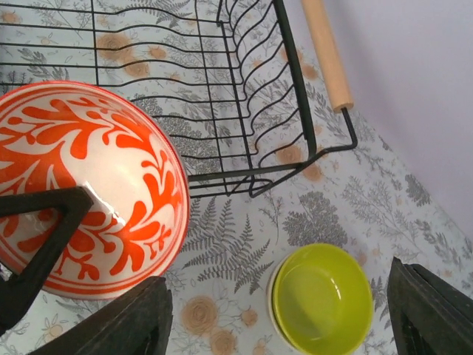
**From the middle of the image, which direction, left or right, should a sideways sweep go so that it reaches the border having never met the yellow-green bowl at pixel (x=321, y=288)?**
Left.

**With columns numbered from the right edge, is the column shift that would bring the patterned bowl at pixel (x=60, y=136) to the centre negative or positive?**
Negative.

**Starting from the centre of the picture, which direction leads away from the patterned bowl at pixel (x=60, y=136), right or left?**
Right.

